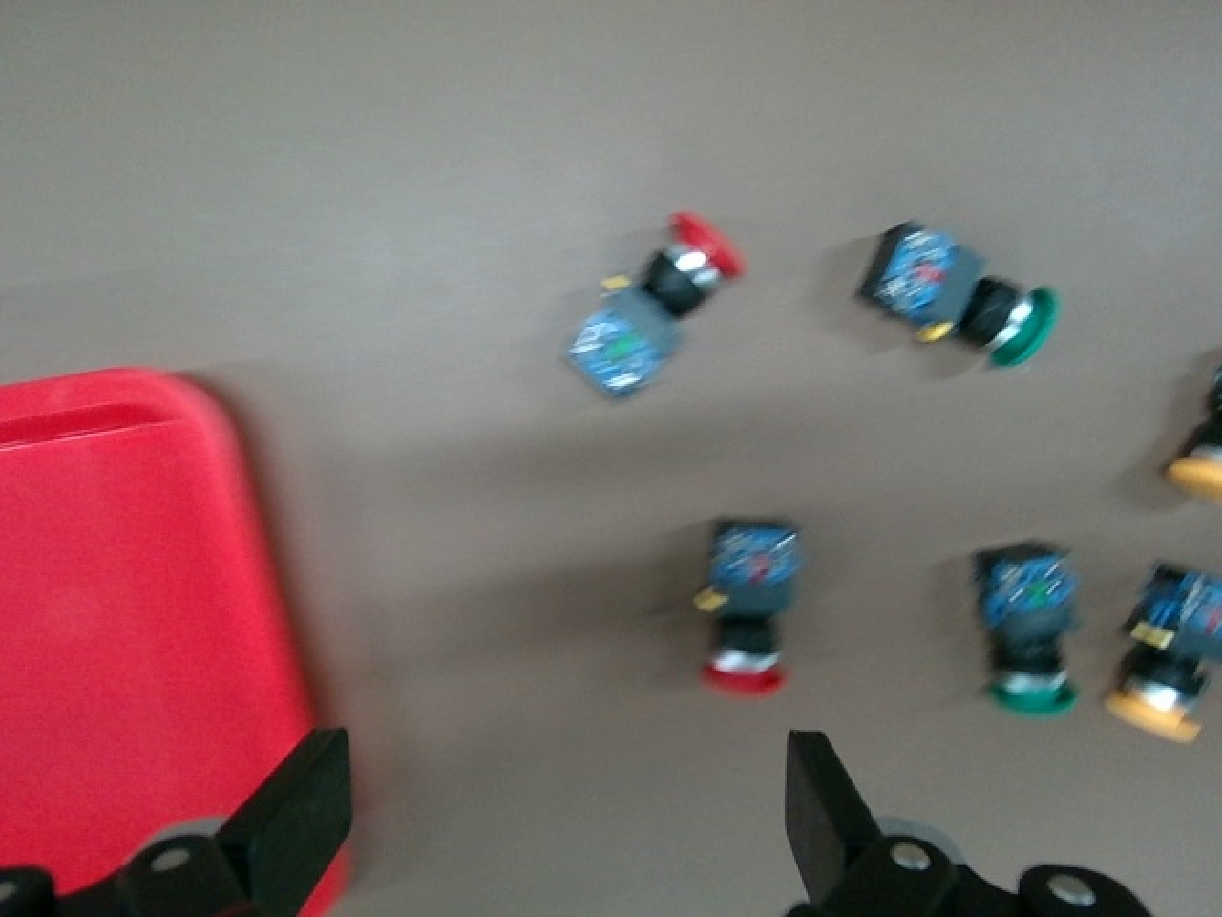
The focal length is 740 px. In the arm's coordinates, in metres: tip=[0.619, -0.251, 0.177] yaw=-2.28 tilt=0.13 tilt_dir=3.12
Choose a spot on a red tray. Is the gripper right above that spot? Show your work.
Red tray: at (155, 698)
Spot straight below the gripper: (560, 524)
Offset right in the picture ~ -0.189 m
Offset up in the picture ~ -0.074 m
Picture right, in the arm's axes = (cos(yaw), sin(yaw)) = (cos(-2.28), sin(-2.28)) = (-0.651, -0.759)
Picture up, in the arm's axes = (-sin(yaw), cos(yaw)) = (0.759, -0.651)
Move = offset right * picture right + offset up * picture up = -0.189 * (-0.651, -0.759) + (-0.074) * (0.759, -0.651) = (0.067, 0.192) m
Target = tip + move = (0.619, -0.251) + (0.067, 0.192) = (0.686, -0.059) m
Distance to move = sqrt(0.067**2 + 0.192**2) = 0.203 m
Lined up (within 0.02 m)? 0.203 >= 0.02, so no
